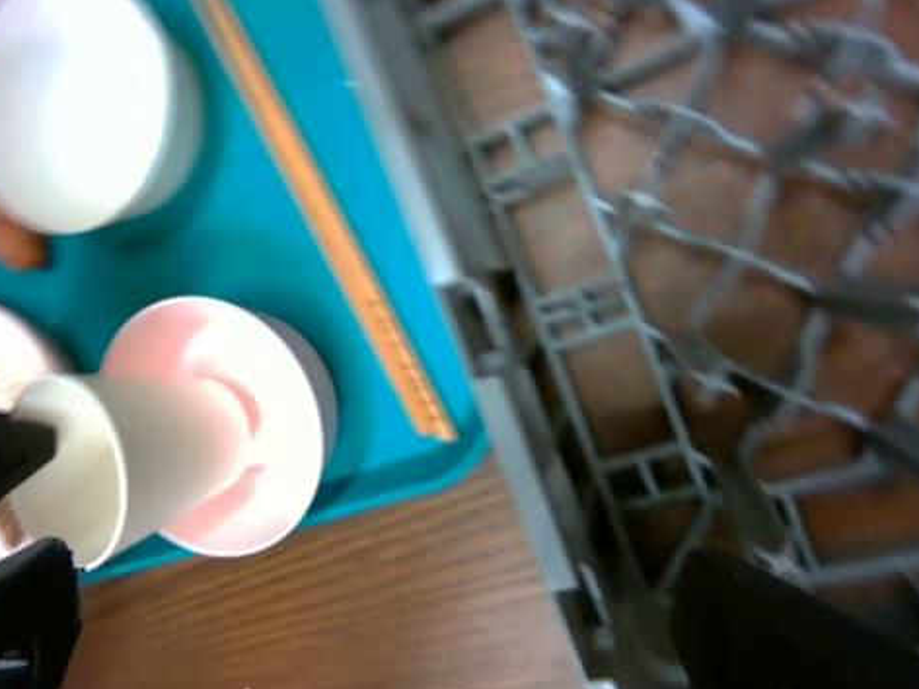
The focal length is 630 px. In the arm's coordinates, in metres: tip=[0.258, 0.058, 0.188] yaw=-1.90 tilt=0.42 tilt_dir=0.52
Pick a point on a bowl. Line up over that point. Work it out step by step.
Bowl: pixel (78, 84)
Going straight down, the gripper lands at: (481, 414)
Error right in the image ≈ -0.222 m
Error up in the image ≈ 0.128 m
Image right, in the arm's axes = (cos(yaw), sin(yaw)) = (cos(-1.90), sin(-1.90)) = (-0.323, -0.946)
Image up, in the arm's axes = (-sin(yaw), cos(yaw)) = (0.946, -0.323)
Move = error right · image right + error up · image up = -0.222 · (-0.323, -0.946) + 0.128 · (0.946, -0.323) = (0.193, 0.169) m
New position = tip + move = (0.258, 0.058) + (0.193, 0.169) = (0.451, 0.227) m
Length of the move = √(0.193² + 0.169²) = 0.257 m
Lined up to begin with (within 0.02 m)? 0.257 ≥ 0.02, so no
